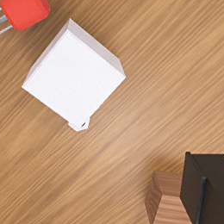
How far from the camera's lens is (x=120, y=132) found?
295 mm

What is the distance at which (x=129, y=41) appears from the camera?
265mm

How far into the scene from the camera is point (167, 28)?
0.866 feet

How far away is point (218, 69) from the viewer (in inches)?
11.02

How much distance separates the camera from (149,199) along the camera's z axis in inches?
12.28

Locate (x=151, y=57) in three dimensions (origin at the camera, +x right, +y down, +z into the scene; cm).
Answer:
(3.0, -4.2, 27.2)

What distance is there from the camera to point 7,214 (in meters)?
0.321

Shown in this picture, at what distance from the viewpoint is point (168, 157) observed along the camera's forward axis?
30.8 cm

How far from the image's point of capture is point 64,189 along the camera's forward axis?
0.315m

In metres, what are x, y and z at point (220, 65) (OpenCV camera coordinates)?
(0.084, -0.036, 0.279)

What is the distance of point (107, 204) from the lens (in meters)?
0.324
